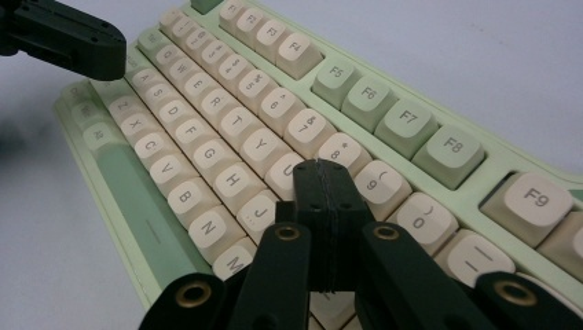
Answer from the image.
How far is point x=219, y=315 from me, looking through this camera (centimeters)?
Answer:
Looks like 5.0 cm.
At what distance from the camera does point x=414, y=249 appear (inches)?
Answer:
Approximately 2.4 in.
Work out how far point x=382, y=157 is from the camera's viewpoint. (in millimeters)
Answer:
Its depth is about 116 mm.
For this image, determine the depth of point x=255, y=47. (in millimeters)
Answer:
Roughly 165 mm from the viewpoint.
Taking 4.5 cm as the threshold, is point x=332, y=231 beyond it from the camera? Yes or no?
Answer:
yes
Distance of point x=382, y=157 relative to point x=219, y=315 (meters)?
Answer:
Looks like 0.086 m.
